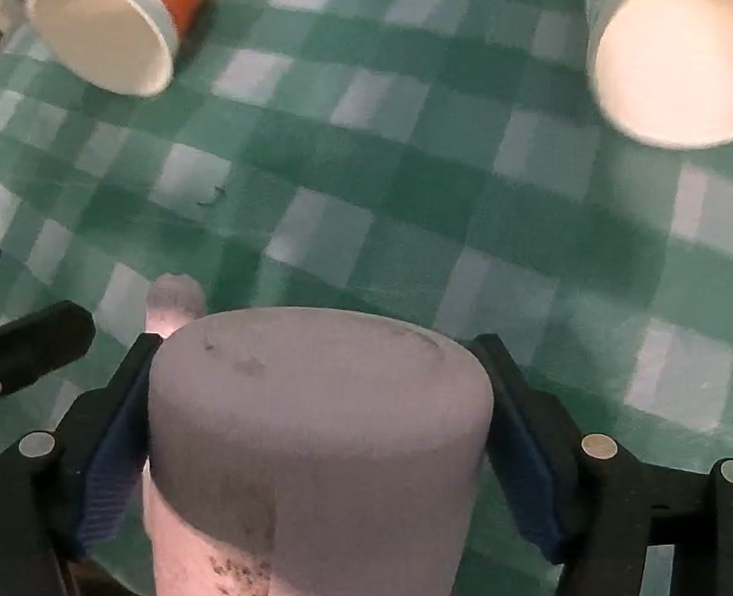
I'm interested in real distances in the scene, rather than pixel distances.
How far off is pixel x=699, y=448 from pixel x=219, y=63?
About 26.4 cm
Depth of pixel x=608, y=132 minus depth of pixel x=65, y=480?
About 10.3 cm
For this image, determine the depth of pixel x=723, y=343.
About 14.3 cm
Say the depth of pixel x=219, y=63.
About 23.0 cm
